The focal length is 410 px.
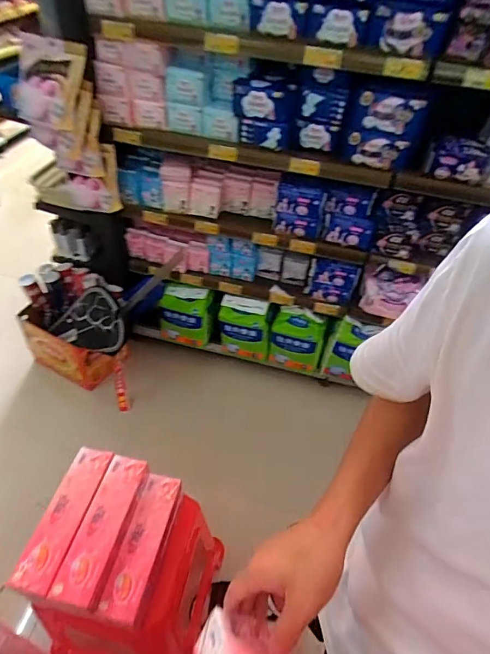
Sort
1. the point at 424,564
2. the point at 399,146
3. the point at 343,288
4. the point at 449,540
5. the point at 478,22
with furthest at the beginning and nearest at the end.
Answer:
the point at 343,288 → the point at 399,146 → the point at 478,22 → the point at 424,564 → the point at 449,540

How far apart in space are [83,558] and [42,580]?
7.1 centimetres

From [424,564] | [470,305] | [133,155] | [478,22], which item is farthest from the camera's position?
[133,155]

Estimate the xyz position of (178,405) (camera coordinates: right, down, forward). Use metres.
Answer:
(-0.278, 0.325, 1.709)

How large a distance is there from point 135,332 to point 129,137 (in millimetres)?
821

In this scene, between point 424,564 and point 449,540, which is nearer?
point 449,540

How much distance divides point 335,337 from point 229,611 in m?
1.169

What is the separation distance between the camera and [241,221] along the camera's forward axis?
1.394m

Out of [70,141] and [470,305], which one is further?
[70,141]

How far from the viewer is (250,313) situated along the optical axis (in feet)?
5.155

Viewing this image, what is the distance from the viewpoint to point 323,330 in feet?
5.012

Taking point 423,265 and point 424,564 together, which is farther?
point 423,265

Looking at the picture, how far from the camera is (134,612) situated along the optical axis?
72.2cm

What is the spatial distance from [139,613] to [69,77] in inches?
46.95

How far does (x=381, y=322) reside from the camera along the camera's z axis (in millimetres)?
1463

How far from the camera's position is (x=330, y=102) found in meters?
1.111

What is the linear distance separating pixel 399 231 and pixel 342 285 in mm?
257

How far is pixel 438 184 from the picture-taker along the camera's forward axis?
1143mm

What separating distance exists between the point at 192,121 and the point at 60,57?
0.352 m

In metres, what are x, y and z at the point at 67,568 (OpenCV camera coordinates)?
(-0.308, 0.420, 0.715)

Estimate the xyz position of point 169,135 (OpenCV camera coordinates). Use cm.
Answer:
(-21.9, -56.0, 120.0)

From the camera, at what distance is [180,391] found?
1703mm

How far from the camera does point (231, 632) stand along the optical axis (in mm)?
389
